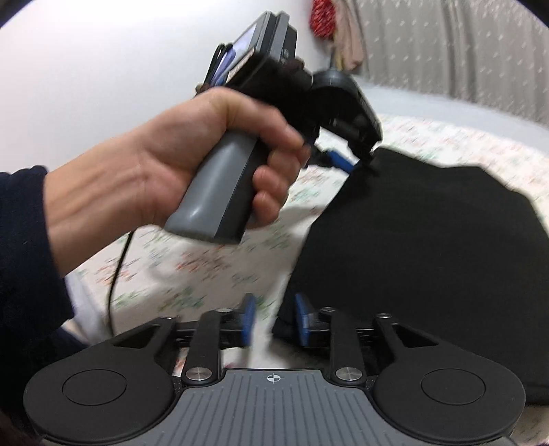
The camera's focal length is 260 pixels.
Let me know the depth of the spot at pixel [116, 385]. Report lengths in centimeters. 4.7 centimeters
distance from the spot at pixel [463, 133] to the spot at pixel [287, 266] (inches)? 23.2 inches
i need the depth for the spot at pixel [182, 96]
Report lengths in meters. 1.196 meters
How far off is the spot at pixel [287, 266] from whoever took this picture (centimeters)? 23.6 centimeters
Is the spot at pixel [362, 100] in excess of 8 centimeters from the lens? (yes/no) yes
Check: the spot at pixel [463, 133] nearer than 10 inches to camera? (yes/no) no
